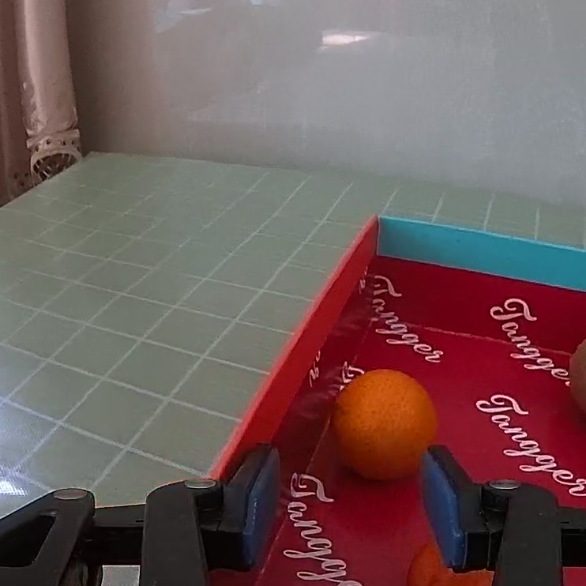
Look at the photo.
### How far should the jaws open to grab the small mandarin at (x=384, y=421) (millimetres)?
36

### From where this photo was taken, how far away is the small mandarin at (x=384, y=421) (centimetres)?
19.9

